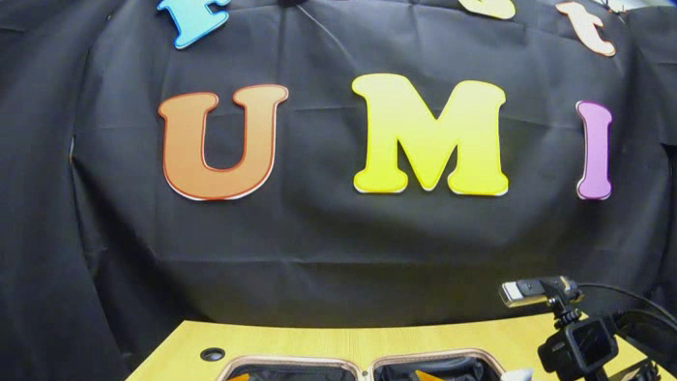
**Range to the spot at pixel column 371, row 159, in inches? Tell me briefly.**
23.7 inches from the camera.

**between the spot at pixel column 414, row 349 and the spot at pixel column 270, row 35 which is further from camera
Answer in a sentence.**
The spot at pixel column 270, row 35 sits farther back.

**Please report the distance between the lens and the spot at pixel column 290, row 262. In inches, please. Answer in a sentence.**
It's roughly 24.0 inches from the lens.

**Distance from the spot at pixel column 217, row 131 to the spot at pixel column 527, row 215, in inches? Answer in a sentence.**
It comes to 27.7 inches.

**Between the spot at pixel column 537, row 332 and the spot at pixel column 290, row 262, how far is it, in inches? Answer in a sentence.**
I'd say 23.3 inches.

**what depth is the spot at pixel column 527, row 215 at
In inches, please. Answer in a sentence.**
It's roughly 23.1 inches from the lens.

